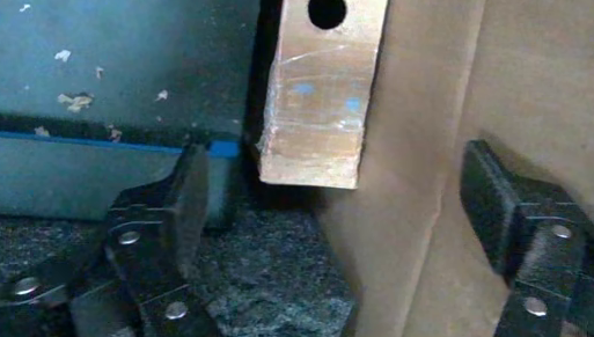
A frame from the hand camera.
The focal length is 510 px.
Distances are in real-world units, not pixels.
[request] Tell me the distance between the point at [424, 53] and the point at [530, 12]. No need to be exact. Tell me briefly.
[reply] 5 cm
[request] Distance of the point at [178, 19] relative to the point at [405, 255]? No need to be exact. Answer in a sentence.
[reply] I get 14 cm.
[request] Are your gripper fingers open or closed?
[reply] Open, spread apart
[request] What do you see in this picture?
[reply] Between two black gripper fingers, I see a wooden-looking block with a round hole, next to a brown cardboard surface and a dark greenish-grey surface with pale flakes on it.
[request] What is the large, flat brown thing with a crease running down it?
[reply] It looks like a piece of cardboard, perhaps the side of a box.
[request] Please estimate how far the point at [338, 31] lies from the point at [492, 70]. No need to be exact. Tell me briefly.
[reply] Around 7 cm, point to point.
